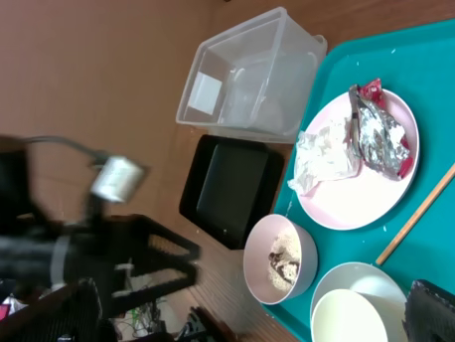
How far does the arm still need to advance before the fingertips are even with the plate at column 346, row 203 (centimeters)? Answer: 29.2 centimeters
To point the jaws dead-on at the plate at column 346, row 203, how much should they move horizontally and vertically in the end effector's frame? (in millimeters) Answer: Right 119 millimeters; down 130 millimeters
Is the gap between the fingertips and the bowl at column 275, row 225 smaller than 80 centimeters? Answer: Yes
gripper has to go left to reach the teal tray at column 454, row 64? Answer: No
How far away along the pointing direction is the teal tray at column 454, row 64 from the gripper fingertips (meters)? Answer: 0.300 meters
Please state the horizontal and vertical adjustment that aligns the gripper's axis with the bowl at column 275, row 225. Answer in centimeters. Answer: Right 3.3 centimeters; down 19.1 centimeters
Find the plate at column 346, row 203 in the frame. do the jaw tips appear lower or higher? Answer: Lower
